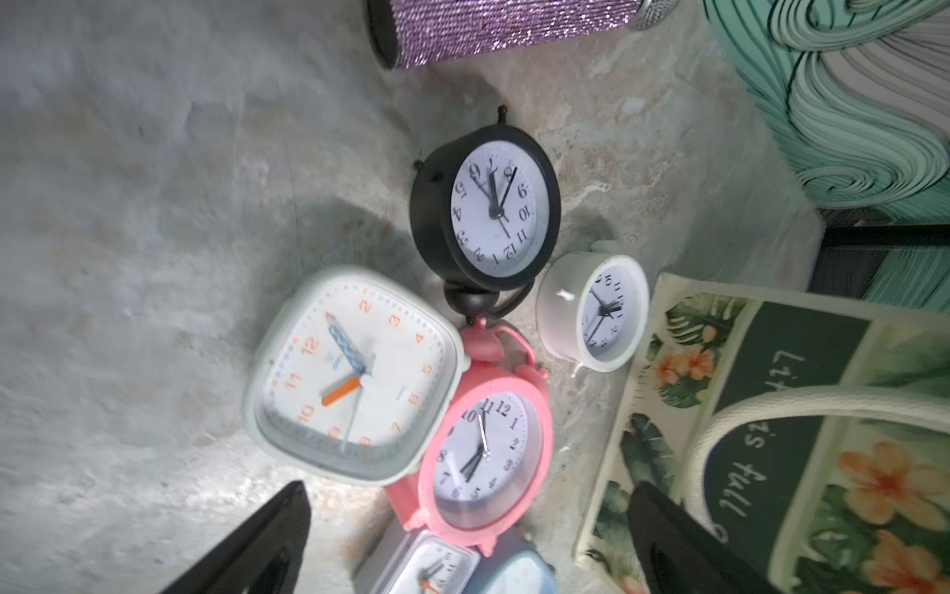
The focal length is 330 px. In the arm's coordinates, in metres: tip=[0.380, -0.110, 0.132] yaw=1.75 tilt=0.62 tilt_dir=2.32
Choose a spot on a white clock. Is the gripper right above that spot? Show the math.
White clock: pixel (592, 291)
Going straight down, the gripper lands at: (379, 385)
Error right in the image ≈ 0.166 m
Error up in the image ≈ 0.033 m
Image right, in the arm's axes = (cos(yaw), sin(yaw)) = (cos(1.75), sin(1.75)) = (-0.178, 0.984)
Image up, in the arm's axes = (-sin(yaw), cos(yaw)) = (-0.984, -0.178)
Move = error right * image right + error up * image up = 0.166 * (-0.178, 0.984) + 0.033 * (-0.984, -0.178) = (-0.062, 0.157) m
Goal = tip + move = (0.380, -0.110) + (-0.062, 0.157) = (0.318, 0.047) m
Distance to move = sqrt((-0.062)^2 + 0.157^2) = 0.169 m
Lined up (within 0.02 m)? 0.169 >= 0.02, so no
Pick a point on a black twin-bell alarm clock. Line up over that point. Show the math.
Black twin-bell alarm clock: pixel (486, 194)
Going straight down, the gripper lands at: (379, 385)
Error right in the image ≈ 0.068 m
Error up in the image ≈ 0.093 m
Image right, in the arm's axes = (cos(yaw), sin(yaw)) = (cos(1.75), sin(1.75)) = (-0.178, 0.984)
Image up, in the arm's axes = (-sin(yaw), cos(yaw)) = (-0.984, -0.178)
Move = error right * image right + error up * image up = 0.068 * (-0.178, 0.984) + 0.093 * (-0.984, -0.178) = (-0.104, 0.050) m
Goal = tip + move = (0.380, -0.110) + (-0.104, 0.050) = (0.276, -0.060) m
Distance to move = sqrt((-0.104)^2 + 0.050^2) = 0.115 m
Lined up before moving (within 0.02 m)? 0.115 >= 0.02, so no
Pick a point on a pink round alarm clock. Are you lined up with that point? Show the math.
Pink round alarm clock: pixel (473, 487)
Going straight down, the gripper lands at: (379, 385)
Error right in the image ≈ 0.063 m
Error up in the image ≈ -0.085 m
Image right, in the arm's axes = (cos(yaw), sin(yaw)) = (cos(1.75), sin(1.75)) = (-0.178, 0.984)
Image up, in the arm's axes = (-sin(yaw), cos(yaw)) = (-0.984, -0.178)
Move = error right * image right + error up * image up = 0.063 * (-0.178, 0.984) + (-0.085) * (-0.984, -0.178) = (0.072, 0.077) m
Goal = tip + move = (0.380, -0.110) + (0.072, 0.077) = (0.452, -0.033) m
Distance to move = sqrt(0.072^2 + 0.077^2) = 0.105 m
Lined up (within 0.02 m)? 0.105 >= 0.02, so no
